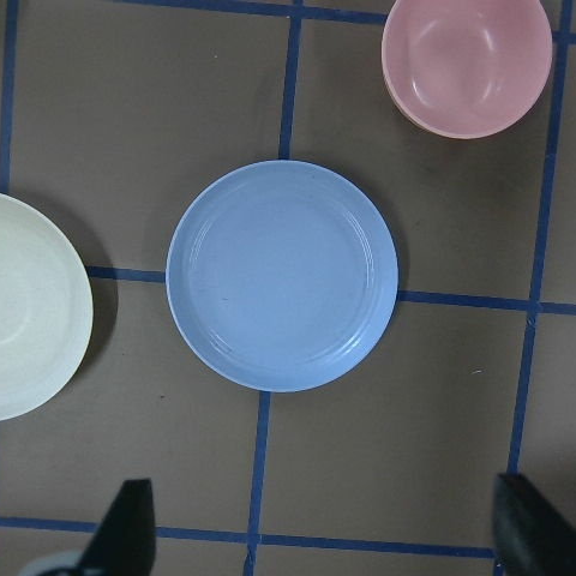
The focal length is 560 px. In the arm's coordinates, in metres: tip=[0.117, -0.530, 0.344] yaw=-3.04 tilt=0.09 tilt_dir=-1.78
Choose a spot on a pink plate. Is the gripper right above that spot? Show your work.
Pink plate: pixel (466, 63)
Going straight down, the gripper lands at: (282, 342)
Gap right in the image ≈ 0.162 m
Gap up in the image ≈ 0.243 m
Image right, in the arm's axes = (cos(yaw), sin(yaw)) = (cos(-3.04), sin(-3.04)) = (-0.995, -0.101)
Image up, in the arm's axes = (-sin(yaw), cos(yaw)) = (0.101, -0.995)
Move = gap right × image right + gap up × image up = 0.162 × (-0.995, -0.101) + 0.243 × (0.101, -0.995) = (-0.137, -0.258) m
Goal = tip + move = (0.117, -0.530) + (-0.137, -0.258) = (-0.020, -0.788) m
Distance to move = √((-0.137)² + (-0.258)²) = 0.292 m
Lined up (within 0.02 m)? 0.292 ≥ 0.02, so no
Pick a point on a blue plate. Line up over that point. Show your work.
Blue plate: pixel (282, 270)
Going straight down, the gripper lands at: (282, 342)
Gap right in the image ≈ 0.001 m
Gap up in the image ≈ 0.065 m
Image right, in the arm's axes = (cos(yaw), sin(yaw)) = (cos(-3.04), sin(-3.04)) = (-0.995, -0.101)
Image up, in the arm's axes = (-sin(yaw), cos(yaw)) = (0.101, -0.995)
Move = gap right × image right + gap up × image up = 0.001 × (-0.995, -0.101) + 0.065 × (0.101, -0.995) = (0.006, -0.065) m
Goal = tip + move = (0.117, -0.530) + (0.006, -0.065) = (0.123, -0.595) m
Distance to move = √(0.006² + (-0.065)²) = 0.065 m
Already lined up (within 0.02 m)? 0.065 ≥ 0.02, so no
